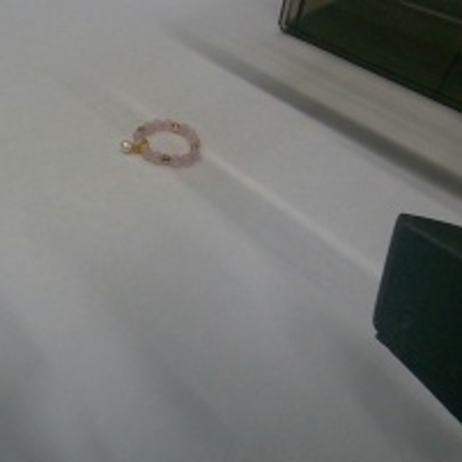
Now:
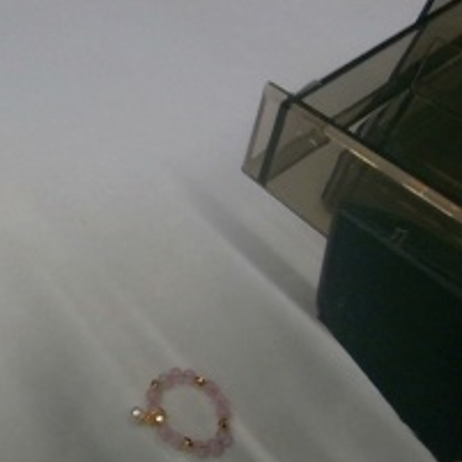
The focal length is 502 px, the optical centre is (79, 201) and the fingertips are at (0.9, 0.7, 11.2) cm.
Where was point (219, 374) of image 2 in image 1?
[191, 123]
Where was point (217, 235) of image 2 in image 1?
[192, 52]
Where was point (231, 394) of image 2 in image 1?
[200, 133]
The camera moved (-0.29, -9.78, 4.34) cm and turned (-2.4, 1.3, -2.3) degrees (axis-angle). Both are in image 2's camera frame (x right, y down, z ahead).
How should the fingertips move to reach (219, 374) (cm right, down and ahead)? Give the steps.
Match in image 1: (191, 123)
Lens distortion: small
With the camera's turn undone = (191, 123) rotated by (2.4, -1.3, 2.3) degrees = (183, 106)
Parallax in y = 106 - 374 = -268 px
Pixels from centre = 106 - 201 = -95 px
Depth = (focal length × move down - pixels from centre × move ahead) / parallax = (502 × (-9.78) - (-95) × 4.34) / (-268) = (-4909.56 - (-412.3)) / (-268) = -4497.26 / (-268) = 16.8 cm
Right of the camera = (x - centre x) × depth / focal length = (219 - 79) × 16.8 / 502 = 4.7 cm
Down from the camera = (y - centre y) × depth / focal length = (374 - 201) × 16.8 / 502 = 5.8 cm
From the fingertips = (right, down, depth) - fingertips = (4.7, 5.8, 16.8) - (0.9, 0.7, 11.2) = (3.8, 5.1, 5.6) cm
Between the fingers? no
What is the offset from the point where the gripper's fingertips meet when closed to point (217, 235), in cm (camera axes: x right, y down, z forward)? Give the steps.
Match in image 1: (192, 52)
Lens distortion: small
With the camera's turn undone = (192, 52) rotated by (2.4, -1.3, 2.3) degrees = (188, 34)
Parallax in y = 34 - 235 = -201 px
Pixels from centre = 34 - 201 = -167 px
Depth = (focal length × move down - pixels from centre × move ahead) / parallax = (502 × (-9.78) - (-167) × 4.34) / (-201) = (-4909.56 - (-724.78)) / (-201) = -4184.78 / (-201) = 20.8 cm
Right of the camera = (x - centre x) × depth / focal length = (217 - 79) × 20.8 / 502 = 5.7 cm
Down from the camera = (y - centre y) × depth / focal length = (235 - 201) × 20.8 / 502 = 1.4 cm
From the fingertips = (right, down, depth) - fingertips = (5.7, 1.4, 20.8) - (0.9, 0.7, 11.2) = (4.8, 0.7, 9.6) cm
Between the fingers? no
